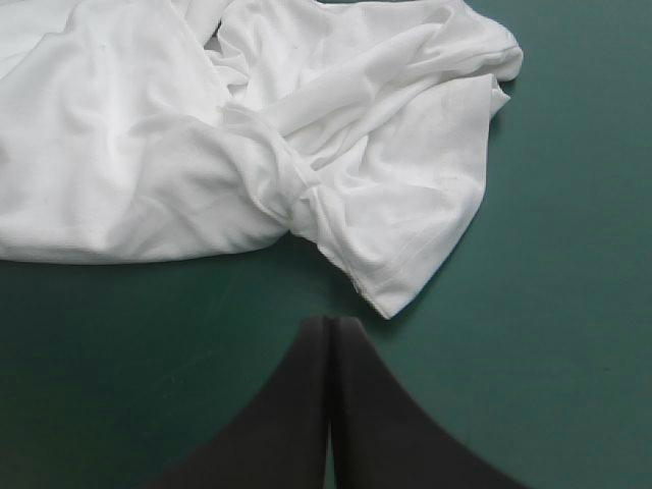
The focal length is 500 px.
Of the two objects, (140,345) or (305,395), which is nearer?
(305,395)

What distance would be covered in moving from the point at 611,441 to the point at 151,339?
18.8 cm

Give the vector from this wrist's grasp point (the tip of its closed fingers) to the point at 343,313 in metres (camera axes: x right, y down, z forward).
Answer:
(0.007, 0.009, 0.100)

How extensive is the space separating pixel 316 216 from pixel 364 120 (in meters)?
0.076

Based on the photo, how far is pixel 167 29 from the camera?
30.9 cm

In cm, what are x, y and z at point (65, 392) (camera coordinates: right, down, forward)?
(-10.8, 7.2, 21.2)

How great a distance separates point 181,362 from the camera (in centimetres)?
21.5

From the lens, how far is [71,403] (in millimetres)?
209

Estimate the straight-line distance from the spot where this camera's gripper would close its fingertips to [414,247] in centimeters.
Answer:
10.2

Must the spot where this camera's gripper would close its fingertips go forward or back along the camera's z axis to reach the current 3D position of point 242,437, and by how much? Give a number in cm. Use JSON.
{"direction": "back", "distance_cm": 5.1}

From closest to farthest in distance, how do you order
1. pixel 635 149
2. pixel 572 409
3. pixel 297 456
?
pixel 297 456, pixel 572 409, pixel 635 149

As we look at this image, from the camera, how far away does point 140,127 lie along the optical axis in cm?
27.0

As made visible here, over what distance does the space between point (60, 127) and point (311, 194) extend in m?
0.149

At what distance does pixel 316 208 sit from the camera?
0.687ft

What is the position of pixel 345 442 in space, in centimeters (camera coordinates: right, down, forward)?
(0.3, 3.3, 7.6)

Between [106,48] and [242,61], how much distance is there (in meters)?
0.080

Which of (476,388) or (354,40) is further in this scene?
(354,40)

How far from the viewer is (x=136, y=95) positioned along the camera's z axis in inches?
11.26

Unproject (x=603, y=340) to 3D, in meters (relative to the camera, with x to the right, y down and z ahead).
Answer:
(0.115, 0.049, 0.209)

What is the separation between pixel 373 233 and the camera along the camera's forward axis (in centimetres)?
21.7

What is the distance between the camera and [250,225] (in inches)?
9.21

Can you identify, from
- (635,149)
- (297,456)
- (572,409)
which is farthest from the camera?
(635,149)

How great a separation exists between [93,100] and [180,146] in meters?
0.076

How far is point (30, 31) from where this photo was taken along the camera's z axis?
32.7 centimetres

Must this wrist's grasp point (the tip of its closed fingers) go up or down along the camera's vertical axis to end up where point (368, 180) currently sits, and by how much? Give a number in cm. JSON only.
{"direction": "up", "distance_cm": 5.2}

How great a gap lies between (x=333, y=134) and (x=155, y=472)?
6.62 inches
